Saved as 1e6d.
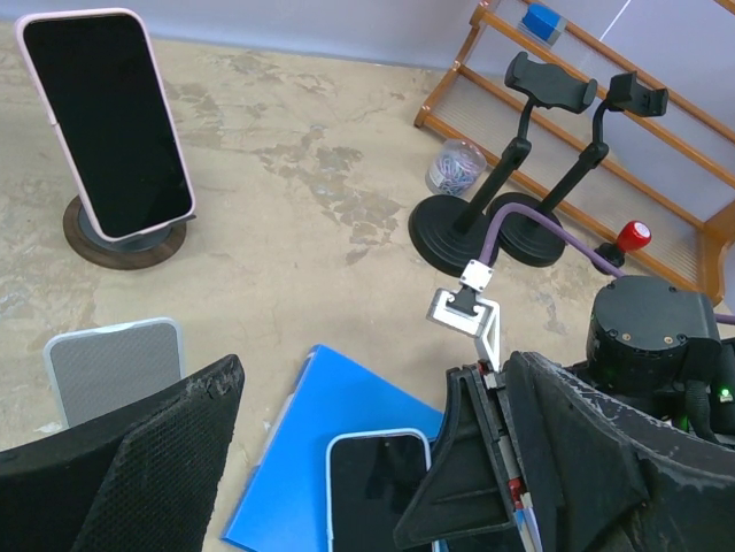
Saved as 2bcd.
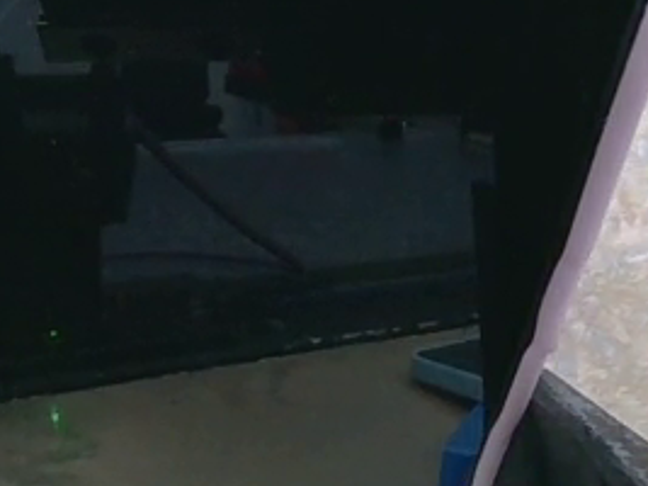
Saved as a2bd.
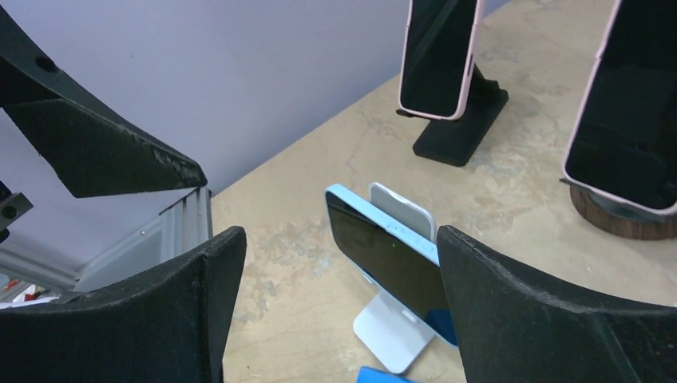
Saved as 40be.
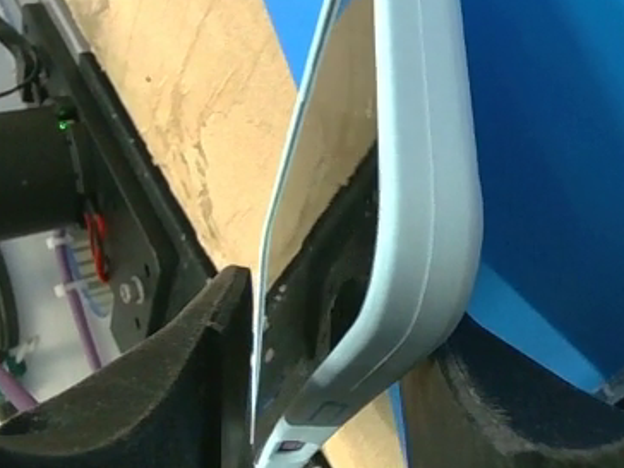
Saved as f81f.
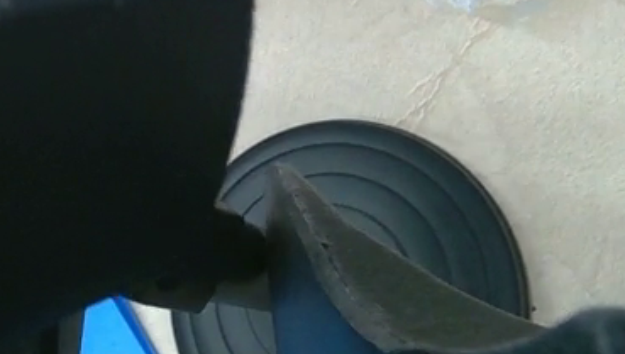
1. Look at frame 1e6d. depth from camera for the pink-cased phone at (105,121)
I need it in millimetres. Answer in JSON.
{"estimate_mm": 349}
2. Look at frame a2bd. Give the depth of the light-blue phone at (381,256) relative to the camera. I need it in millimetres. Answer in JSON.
{"estimate_mm": 263}
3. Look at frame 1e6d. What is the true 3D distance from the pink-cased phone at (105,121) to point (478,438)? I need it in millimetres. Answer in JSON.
{"estimate_mm": 327}
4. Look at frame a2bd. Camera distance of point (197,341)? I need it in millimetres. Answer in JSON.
{"estimate_mm": 100}
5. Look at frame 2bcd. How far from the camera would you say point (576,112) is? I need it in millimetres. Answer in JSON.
{"estimate_mm": 85}
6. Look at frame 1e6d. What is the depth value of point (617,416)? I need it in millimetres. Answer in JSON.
{"estimate_mm": 91}
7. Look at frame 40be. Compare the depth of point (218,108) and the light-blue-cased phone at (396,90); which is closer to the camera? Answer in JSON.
{"estimate": "light-blue-cased phone at (396,90)"}
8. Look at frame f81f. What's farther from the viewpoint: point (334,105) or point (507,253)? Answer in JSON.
{"estimate": "point (334,105)"}
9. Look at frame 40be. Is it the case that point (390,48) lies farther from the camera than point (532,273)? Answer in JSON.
{"estimate": false}
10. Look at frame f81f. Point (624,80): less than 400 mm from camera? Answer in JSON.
{"estimate": true}
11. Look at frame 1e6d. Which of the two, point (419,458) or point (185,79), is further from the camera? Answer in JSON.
{"estimate": "point (185,79)"}
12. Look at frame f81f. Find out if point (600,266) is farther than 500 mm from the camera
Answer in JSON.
{"estimate": false}
